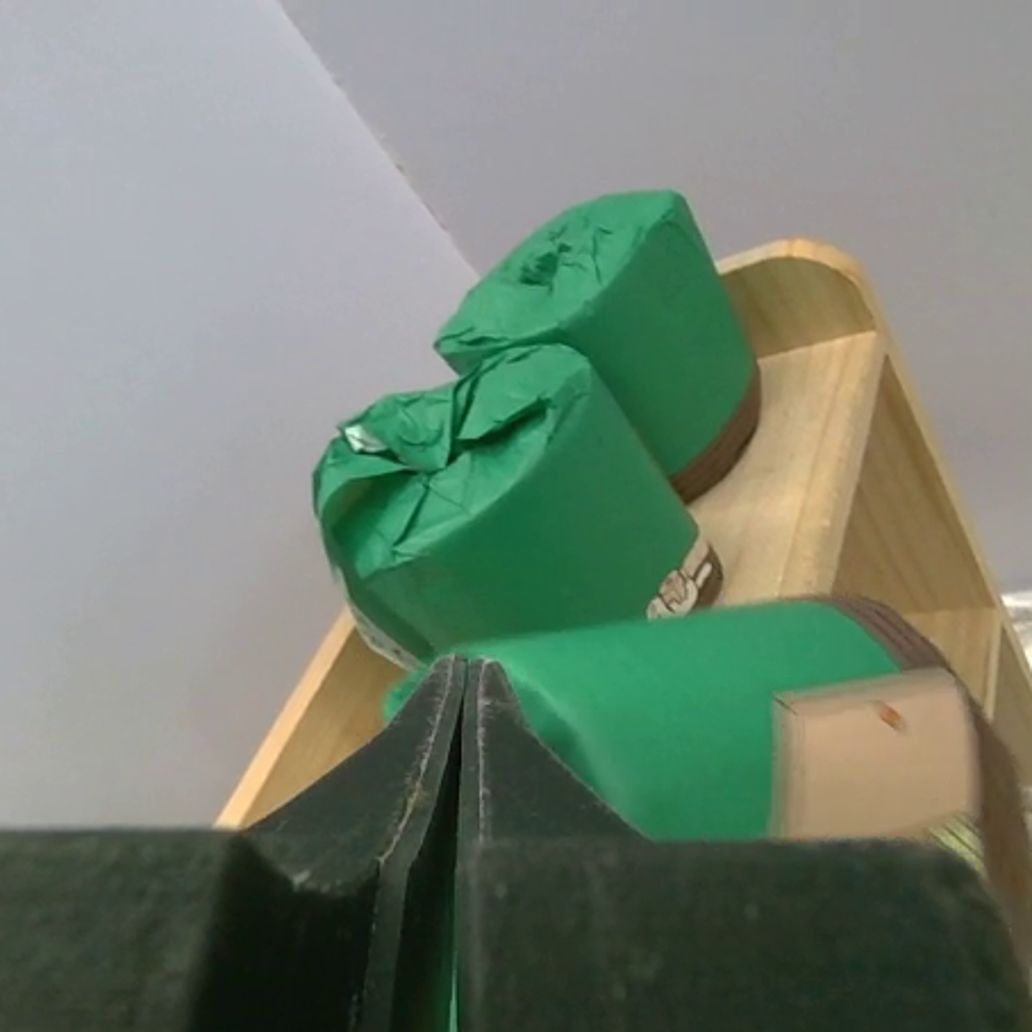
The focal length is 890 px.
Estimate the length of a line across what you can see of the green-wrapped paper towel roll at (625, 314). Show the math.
True size ≈ 12.9 cm
Edges: (513, 252), (758, 388)
Apparent size = sqrt((758 - 513)^2 + (388 - 252)^2) = 280 px
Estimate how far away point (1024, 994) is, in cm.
3.1
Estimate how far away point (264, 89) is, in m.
0.565
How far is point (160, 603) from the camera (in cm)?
44.8
